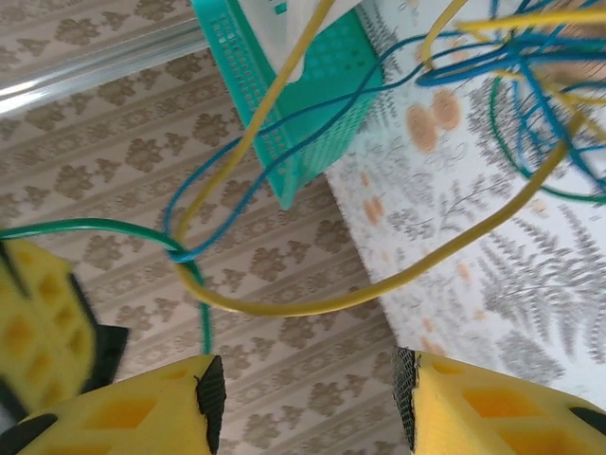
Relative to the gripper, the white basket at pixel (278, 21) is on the left.
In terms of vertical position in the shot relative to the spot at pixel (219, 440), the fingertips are further up.
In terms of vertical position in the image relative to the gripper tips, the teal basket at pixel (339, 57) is further up.
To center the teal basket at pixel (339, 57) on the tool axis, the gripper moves 3 cm right and 7 cm up.
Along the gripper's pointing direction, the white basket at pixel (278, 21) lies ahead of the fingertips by 17 cm.
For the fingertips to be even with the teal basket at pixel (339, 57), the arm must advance 26 cm.
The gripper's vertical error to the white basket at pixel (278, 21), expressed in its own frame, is 9 cm up.
